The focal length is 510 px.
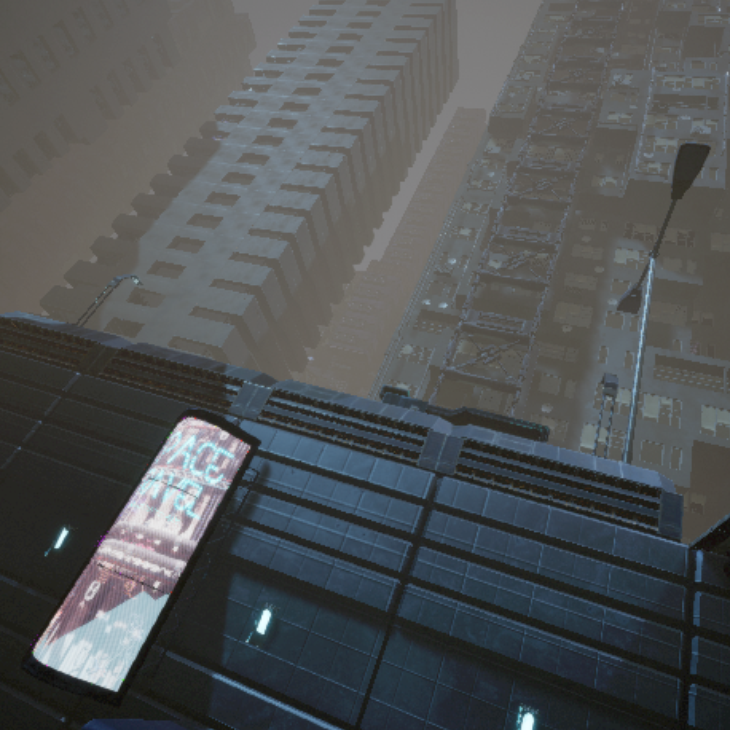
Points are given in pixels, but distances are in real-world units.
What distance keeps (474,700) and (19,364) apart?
17.1m

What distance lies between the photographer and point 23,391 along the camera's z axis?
54.8 feet

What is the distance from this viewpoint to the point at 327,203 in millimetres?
46540

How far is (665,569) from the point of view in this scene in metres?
10.8

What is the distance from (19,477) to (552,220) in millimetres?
34740

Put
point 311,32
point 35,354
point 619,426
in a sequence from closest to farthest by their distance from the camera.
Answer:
point 35,354 → point 619,426 → point 311,32

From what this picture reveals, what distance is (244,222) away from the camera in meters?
43.9

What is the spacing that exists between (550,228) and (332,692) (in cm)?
3362

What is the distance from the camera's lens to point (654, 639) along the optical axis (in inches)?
395

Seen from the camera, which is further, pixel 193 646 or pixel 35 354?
pixel 35 354

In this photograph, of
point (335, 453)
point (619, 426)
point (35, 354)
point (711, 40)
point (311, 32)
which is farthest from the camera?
point (311, 32)

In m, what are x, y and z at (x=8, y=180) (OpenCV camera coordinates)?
(-34.61, -17.71, 52.33)

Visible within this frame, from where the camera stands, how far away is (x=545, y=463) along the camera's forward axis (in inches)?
518

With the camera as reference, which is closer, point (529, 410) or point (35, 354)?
point (35, 354)

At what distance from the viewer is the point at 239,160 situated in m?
50.0

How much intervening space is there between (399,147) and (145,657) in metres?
59.7

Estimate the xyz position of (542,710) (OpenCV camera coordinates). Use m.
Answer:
(3.61, 7.01, 9.76)

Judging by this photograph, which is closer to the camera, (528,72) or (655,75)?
(655,75)

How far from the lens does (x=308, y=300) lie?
46.8m

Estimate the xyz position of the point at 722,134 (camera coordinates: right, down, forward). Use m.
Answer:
(26.08, -16.63, 37.41)

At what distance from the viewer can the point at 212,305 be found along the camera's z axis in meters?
38.6

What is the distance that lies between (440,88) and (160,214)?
43197 millimetres

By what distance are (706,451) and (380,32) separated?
57.4 m
